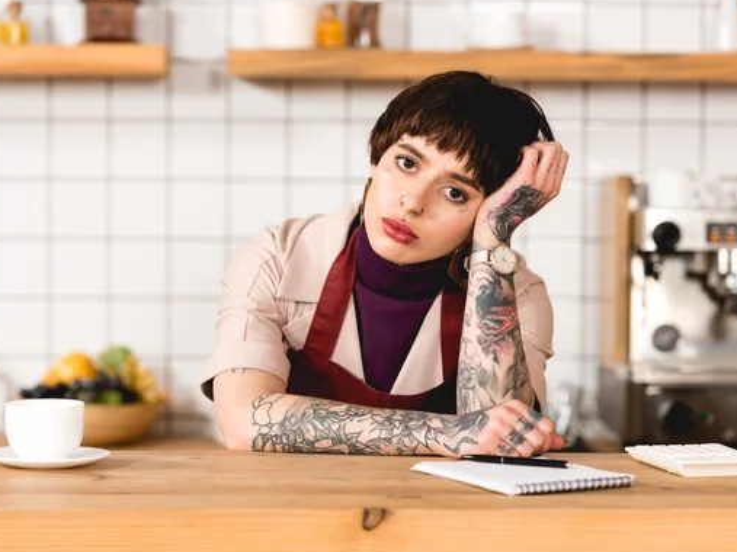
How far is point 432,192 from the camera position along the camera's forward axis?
174cm

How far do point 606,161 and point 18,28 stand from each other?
1499 mm

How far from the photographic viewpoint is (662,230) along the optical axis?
2.63m

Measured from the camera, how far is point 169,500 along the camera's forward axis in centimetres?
109

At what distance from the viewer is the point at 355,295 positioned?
188 centimetres

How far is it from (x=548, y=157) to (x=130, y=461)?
82 centimetres

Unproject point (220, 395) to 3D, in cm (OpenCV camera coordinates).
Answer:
(-21, 17, 169)

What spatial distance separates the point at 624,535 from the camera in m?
1.06

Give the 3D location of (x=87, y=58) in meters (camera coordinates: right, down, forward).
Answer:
(-0.66, -0.51, 2.78)

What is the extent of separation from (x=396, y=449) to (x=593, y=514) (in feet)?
1.45

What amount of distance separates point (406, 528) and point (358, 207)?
3.24 feet

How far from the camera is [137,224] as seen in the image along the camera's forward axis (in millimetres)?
2980

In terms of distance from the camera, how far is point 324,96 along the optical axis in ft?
9.75

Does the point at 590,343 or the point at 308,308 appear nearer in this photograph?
the point at 308,308

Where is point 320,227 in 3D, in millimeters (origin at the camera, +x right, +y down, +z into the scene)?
(-78, -79, 1915)

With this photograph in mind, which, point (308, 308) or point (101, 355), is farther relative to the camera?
point (101, 355)

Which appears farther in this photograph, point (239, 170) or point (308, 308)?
point (239, 170)

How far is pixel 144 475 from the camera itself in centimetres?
123

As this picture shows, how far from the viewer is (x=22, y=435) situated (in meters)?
1.27

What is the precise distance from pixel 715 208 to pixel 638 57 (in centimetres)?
42

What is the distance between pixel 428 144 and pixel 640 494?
745 millimetres
